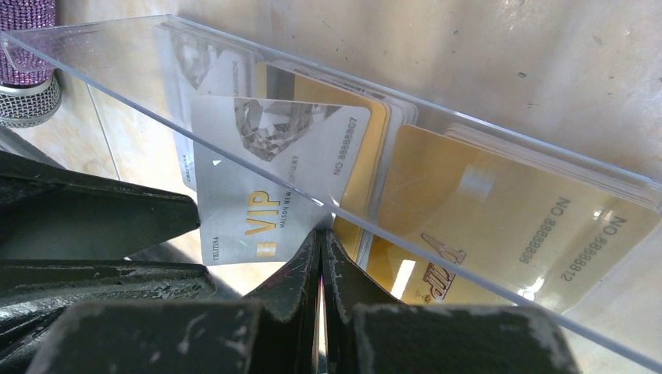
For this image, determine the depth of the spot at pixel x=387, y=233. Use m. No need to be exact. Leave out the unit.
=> 0.12
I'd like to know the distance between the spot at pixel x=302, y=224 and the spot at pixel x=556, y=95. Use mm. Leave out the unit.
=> 99
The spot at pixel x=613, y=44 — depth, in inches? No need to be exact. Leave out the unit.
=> 3
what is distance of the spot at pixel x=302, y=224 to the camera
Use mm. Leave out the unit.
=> 144
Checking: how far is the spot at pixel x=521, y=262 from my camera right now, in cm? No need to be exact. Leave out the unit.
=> 10
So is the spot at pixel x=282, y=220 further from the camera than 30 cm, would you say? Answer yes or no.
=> No
